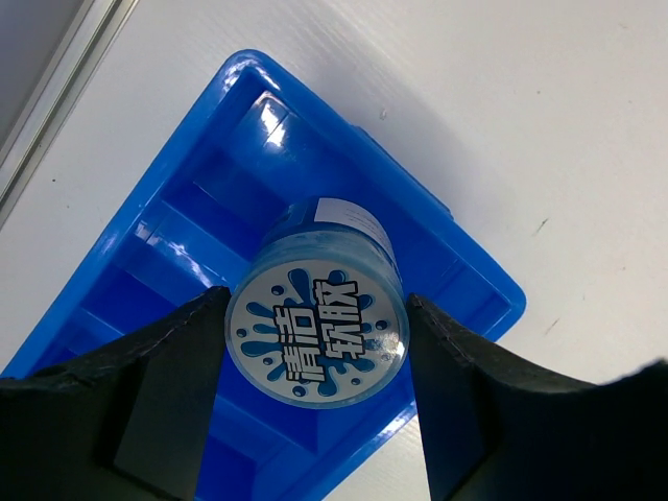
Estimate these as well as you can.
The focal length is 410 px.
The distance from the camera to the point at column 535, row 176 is 28.7cm.
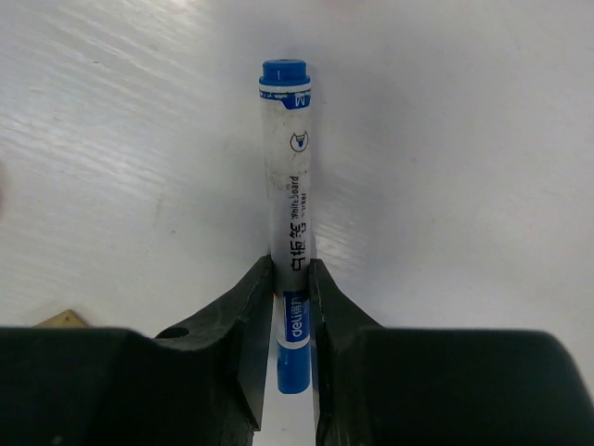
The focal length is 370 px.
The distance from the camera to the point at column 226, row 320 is 8.4cm.
